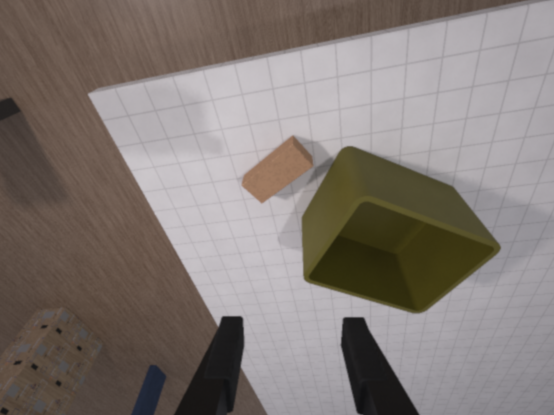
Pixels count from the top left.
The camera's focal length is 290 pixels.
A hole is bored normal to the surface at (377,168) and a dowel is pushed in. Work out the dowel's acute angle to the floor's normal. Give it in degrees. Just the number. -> 90
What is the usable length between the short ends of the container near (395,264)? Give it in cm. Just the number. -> 17.4
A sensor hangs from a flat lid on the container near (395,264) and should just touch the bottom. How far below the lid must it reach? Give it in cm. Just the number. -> 10.9
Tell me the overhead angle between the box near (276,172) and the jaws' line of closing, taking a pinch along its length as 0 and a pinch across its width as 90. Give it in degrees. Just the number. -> 41
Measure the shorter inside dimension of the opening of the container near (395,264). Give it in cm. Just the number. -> 13.6
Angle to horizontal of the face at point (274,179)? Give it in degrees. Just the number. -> 0
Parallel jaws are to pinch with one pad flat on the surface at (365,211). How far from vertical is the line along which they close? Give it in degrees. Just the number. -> 0
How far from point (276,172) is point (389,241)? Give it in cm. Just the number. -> 23.1
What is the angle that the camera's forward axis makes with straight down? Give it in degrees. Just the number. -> 37
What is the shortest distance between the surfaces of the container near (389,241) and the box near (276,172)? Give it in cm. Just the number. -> 3.0
